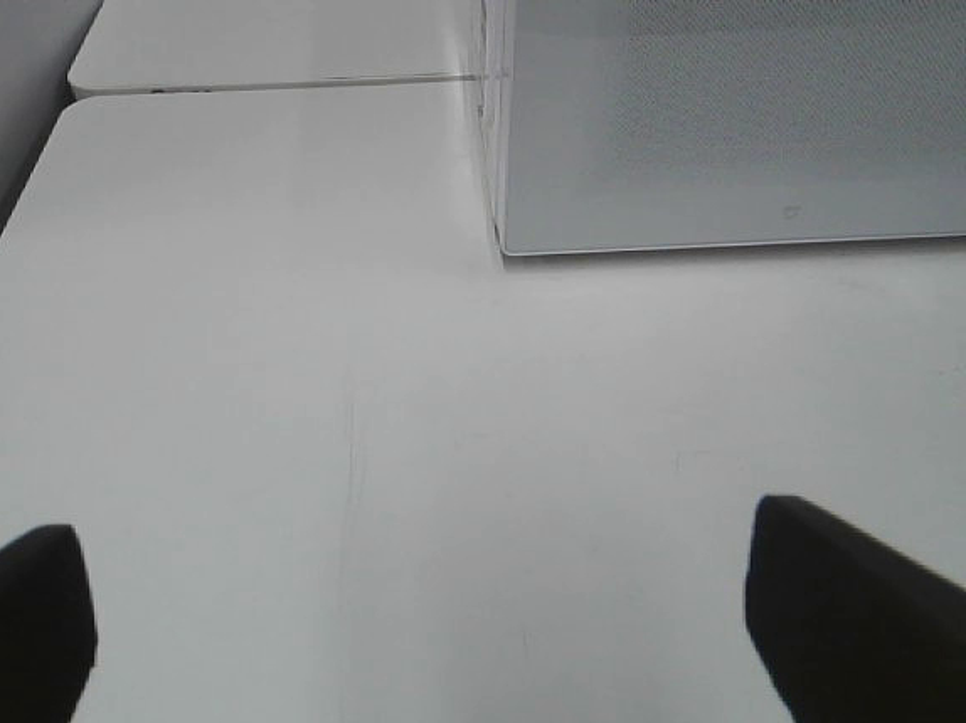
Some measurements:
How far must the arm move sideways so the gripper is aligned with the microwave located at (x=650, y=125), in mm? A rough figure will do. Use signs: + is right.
+130

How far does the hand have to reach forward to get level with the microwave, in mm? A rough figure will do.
373

